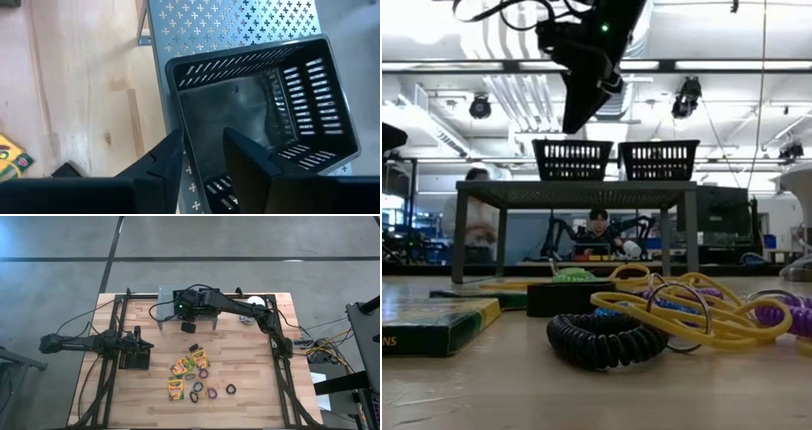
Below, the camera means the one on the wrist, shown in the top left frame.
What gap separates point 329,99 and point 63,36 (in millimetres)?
341

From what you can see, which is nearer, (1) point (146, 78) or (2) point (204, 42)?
(2) point (204, 42)

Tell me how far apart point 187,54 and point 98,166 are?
20.4 centimetres

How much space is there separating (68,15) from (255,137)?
1.007 feet

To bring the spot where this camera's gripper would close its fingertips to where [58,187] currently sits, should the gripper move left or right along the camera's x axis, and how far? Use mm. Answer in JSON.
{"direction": "left", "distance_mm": 35}

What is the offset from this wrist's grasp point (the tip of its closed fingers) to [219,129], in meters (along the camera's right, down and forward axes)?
(0.020, 0.004, 0.085)

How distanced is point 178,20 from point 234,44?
63 millimetres

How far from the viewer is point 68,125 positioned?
265 millimetres

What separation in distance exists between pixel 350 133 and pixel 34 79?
1.216 feet

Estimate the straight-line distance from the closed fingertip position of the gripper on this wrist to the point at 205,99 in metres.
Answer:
0.09

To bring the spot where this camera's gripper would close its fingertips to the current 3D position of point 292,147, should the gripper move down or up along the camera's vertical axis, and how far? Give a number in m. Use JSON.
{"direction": "down", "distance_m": 0.026}

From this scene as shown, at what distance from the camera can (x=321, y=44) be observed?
0.18 meters

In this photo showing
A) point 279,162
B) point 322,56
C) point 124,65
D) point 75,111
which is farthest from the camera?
point 124,65

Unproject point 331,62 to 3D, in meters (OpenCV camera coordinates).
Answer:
(0.131, -0.041, 0.176)

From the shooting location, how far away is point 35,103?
25.5cm

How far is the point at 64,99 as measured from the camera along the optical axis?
0.876 ft

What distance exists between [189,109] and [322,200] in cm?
15.1

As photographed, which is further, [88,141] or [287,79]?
[88,141]

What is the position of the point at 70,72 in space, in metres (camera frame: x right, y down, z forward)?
(-0.169, -0.048, 0.273)

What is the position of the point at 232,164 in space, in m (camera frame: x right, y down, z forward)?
(0.020, 0.027, 0.091)

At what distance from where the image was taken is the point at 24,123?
24.9 cm

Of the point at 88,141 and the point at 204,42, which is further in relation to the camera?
the point at 88,141

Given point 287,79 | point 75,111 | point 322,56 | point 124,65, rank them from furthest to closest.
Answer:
point 124,65 > point 75,111 > point 287,79 > point 322,56

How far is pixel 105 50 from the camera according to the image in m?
0.29

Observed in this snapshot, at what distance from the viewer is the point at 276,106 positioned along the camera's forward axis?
0.710 ft

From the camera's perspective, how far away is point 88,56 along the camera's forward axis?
0.28 meters

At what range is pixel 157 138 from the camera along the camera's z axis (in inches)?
11.94
